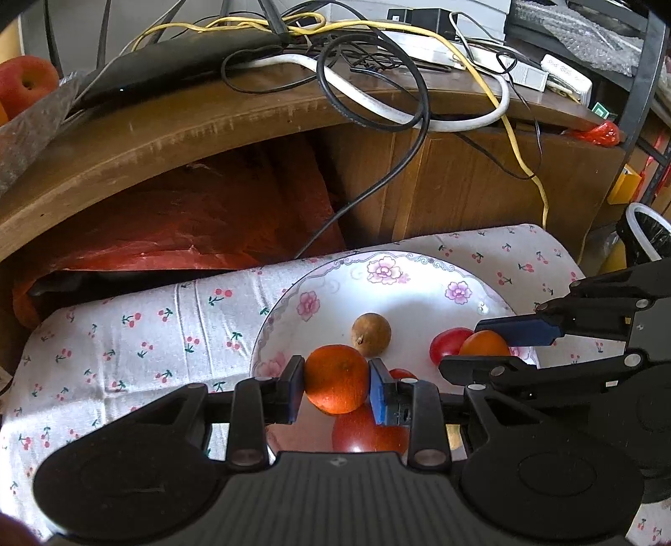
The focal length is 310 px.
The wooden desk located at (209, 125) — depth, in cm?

approx. 12.7 cm

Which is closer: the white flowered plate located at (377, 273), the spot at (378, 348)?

the spot at (378, 348)

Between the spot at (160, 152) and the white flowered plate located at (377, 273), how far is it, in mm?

approx. 165 mm

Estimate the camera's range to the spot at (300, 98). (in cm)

approx. 14.5 cm

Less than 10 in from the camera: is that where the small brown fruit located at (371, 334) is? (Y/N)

Y

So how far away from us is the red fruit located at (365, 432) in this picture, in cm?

approx. 13.8 cm

